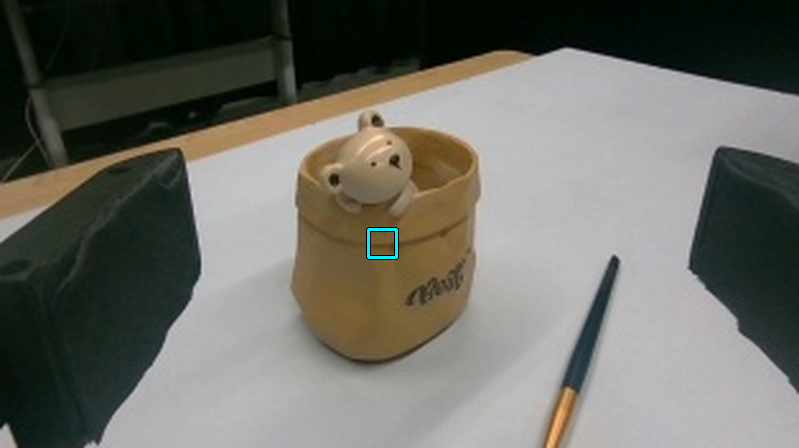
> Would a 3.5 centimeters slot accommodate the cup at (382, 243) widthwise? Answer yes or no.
no
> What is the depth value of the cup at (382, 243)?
21.0 centimeters
